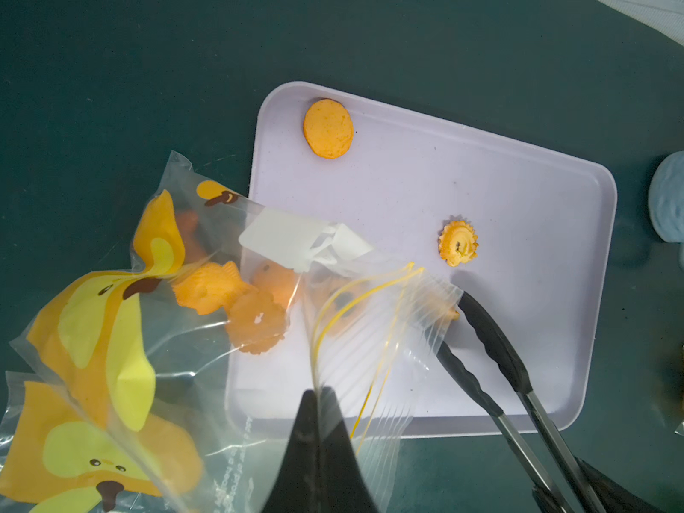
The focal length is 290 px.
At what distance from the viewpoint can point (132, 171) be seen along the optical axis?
191 mm

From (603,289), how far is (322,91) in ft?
1.22

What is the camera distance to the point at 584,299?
34.2 centimetres

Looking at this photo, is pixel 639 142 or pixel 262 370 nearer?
pixel 262 370

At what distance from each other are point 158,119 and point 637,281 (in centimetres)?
52.2

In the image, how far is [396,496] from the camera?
0.951 ft

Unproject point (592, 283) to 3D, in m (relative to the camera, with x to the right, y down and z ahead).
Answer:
(0.272, 0.027, 0.342)

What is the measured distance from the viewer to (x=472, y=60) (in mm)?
273

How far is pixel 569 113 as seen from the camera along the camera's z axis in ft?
1.03

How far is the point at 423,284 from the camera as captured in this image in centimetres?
26.9

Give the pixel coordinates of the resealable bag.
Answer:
(354, 338)

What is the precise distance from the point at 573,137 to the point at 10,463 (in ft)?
1.80

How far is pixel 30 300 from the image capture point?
17.9cm

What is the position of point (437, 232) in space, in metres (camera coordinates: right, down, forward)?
(0.087, -0.021, 0.275)

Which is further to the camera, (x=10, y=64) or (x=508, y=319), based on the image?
(x=508, y=319)

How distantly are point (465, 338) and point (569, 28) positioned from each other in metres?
0.31

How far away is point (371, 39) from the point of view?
0.785 feet

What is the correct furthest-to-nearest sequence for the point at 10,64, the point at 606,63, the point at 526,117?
the point at 606,63
the point at 526,117
the point at 10,64
